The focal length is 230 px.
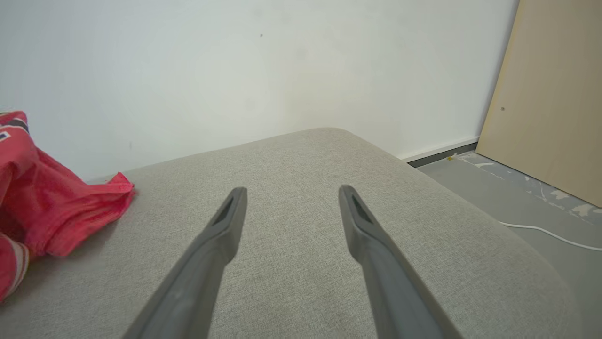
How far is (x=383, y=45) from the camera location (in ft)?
2.15

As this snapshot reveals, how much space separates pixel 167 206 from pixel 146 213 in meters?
0.03

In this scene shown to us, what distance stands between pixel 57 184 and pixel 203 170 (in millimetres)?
175

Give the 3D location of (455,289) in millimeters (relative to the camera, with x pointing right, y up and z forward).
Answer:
(127, -85, 188)

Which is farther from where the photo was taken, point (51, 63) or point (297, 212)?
point (51, 63)

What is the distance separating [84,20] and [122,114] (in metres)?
0.19

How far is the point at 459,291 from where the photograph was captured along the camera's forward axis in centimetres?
18.6

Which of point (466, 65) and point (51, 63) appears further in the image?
point (466, 65)

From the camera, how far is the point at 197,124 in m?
0.60

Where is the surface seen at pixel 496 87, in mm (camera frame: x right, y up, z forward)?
(722, 374, 824)

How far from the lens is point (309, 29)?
580 mm

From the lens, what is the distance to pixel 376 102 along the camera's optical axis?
735 millimetres

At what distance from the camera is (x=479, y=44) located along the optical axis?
75.6 cm

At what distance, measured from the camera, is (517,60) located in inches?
28.87

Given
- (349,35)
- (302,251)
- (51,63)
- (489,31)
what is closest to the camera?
(302,251)

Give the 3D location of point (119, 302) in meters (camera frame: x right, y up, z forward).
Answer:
(-0.161, -0.101, 0.197)

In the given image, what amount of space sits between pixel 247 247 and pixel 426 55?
0.81 m

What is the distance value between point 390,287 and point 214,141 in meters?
0.64

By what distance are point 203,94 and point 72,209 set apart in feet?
1.34

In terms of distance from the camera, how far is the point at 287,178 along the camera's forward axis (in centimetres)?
33.5

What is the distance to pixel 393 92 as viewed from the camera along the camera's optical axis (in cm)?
73.7

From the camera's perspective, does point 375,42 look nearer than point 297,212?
No

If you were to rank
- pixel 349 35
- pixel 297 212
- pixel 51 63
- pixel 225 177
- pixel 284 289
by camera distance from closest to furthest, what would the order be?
1. pixel 284 289
2. pixel 297 212
3. pixel 225 177
4. pixel 51 63
5. pixel 349 35
